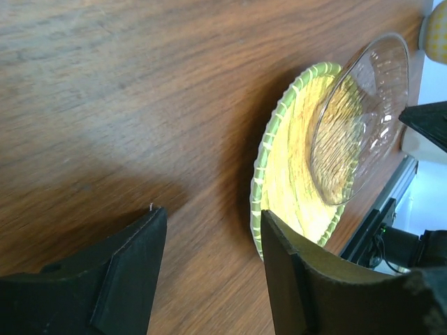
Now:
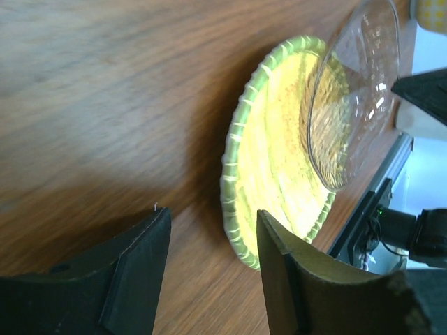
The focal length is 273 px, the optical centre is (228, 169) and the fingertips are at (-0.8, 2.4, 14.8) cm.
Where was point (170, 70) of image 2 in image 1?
[215, 85]
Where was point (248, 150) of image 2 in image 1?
[274, 158]
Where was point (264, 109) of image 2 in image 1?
[289, 124]
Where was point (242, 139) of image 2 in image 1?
[271, 147]
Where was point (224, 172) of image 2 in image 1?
[255, 175]
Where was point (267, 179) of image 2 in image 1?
[285, 186]
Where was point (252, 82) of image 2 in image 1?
[283, 99]
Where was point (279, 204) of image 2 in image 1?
[294, 211]
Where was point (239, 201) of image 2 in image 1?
[263, 203]
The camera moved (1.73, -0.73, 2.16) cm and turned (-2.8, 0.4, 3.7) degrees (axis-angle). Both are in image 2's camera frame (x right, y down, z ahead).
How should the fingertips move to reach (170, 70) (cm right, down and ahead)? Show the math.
Match in image 1: (215, 85)
Lens distortion: small
Without the rotation = (215, 85) rotated by (2.8, -0.4, -3.7) degrees = (207, 71)
Shift in x = 207 − 170 = 37 px
Pixels from centre = 207 − 228 = -21 px
Depth = (focal length × move right − pixels from centre × move ahead) ÷ shift = (273 × 1.73 − (-21) × 2.16) ÷ 37 = (472.29 − (-45.36)) ÷ 37 = 517.65 ÷ 37 = 14.0 cm
Right of the camera = (x − centre x) × depth ÷ focal length = (170 − 228) × 14.0 ÷ 273 = -3.0 cm
Down from the camera = (y − centre y) × depth ÷ focal length = (70 − 169) × 14.0 ÷ 273 = -5.1 cm
From the fingertips = (right, down, depth) − fingertips = (-3.0, -5.1, 14.0) − (-0.8, 2.4, 14.8) = (-2.2, -7.5, -0.8) cm
Would closing now pinch that exact spot? no
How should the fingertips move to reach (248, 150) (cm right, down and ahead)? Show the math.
Match in image 1: (274, 158)
Lens distortion: small
Without the rotation = (274, 158) rotated by (2.8, -0.4, -3.7) degrees = (271, 142)
Shift in x = 271 − 248 = 23 px
Pixels from centre = 271 − 228 = 43 px
Depth = (focal length × move right − pixels from centre × move ahead) ÷ shift = (273 × 1.73 − 43 × 2.16) ÷ 23 = (472.29 − 92.88) ÷ 23 = 379.41 ÷ 23 = 16.5 cm
Right of the camera = (x − centre x) × depth ÷ focal length = (248 − 228) × 16.5 ÷ 273 = 1.2 cm
Down from the camera = (y − centre y) × depth ÷ focal length = (150 − 169) × 16.5 ÷ 273 = -1.1 cm
From the fingertips = (right, down, depth) − fingertips = (1.2, -1.1, 16.5) − (-0.8, 2.4, 14.8) = (2.0, -3.5, 1.7) cm
Would closing now pinch that exact spot? no
